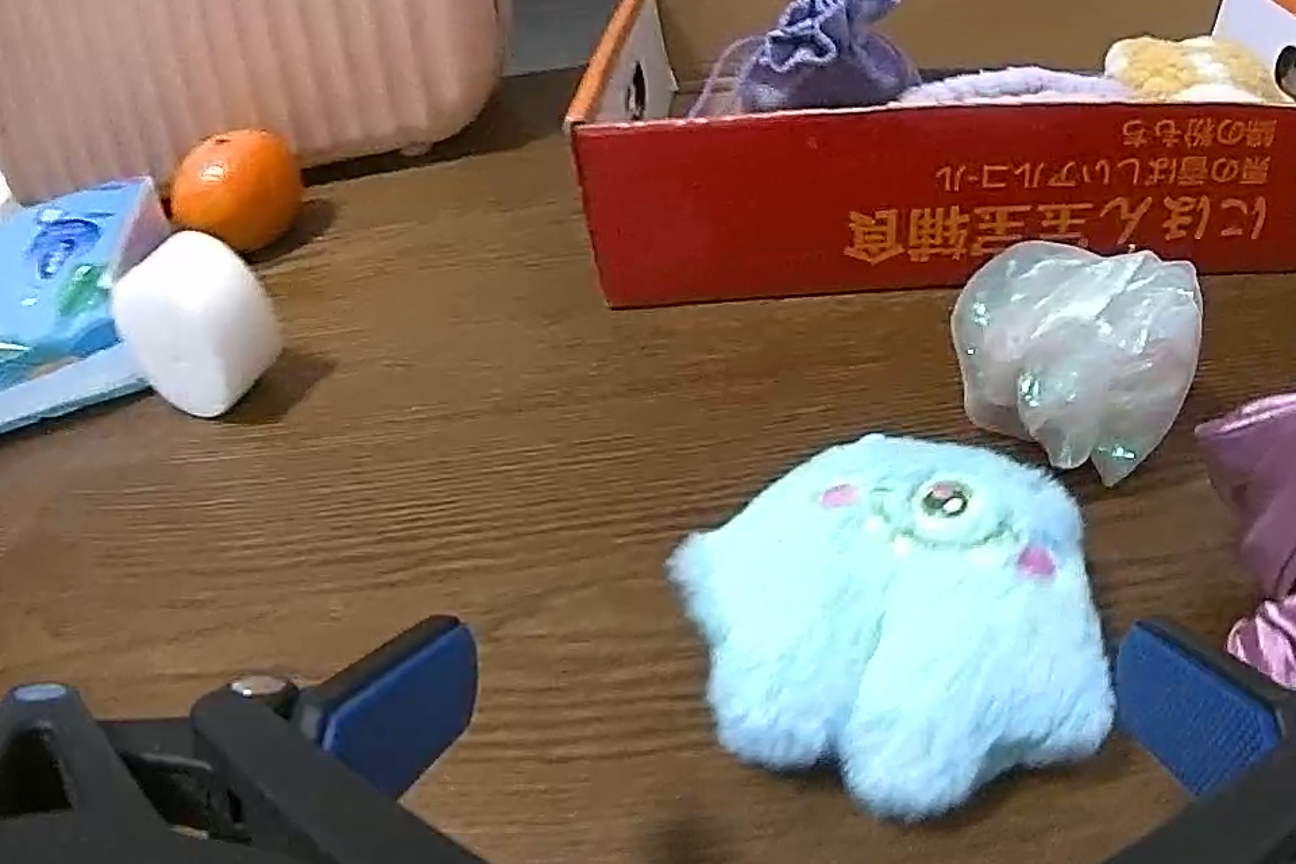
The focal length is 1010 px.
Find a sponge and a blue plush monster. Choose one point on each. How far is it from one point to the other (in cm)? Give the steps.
Sponge: pixel (195, 311), depth ≈ 28.5 cm
Blue plush monster: pixel (899, 621), depth ≈ 19.4 cm
Gap in the image plane ≈ 22.6 cm
Depth gap = 28.5 - 19.4 = 9.1 cm
Total distance = sqrt(gap in the image plane^2 + depth gap^2) = sqrt(22.6^2 + 9.1^2) = 24.4 cm
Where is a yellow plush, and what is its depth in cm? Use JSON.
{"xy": [1207, 68], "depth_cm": 38.1}
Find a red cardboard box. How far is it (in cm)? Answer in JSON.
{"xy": [824, 201], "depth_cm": 32.8}
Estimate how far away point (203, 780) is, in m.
0.080
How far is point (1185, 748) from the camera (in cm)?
11.5
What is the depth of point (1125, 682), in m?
0.135
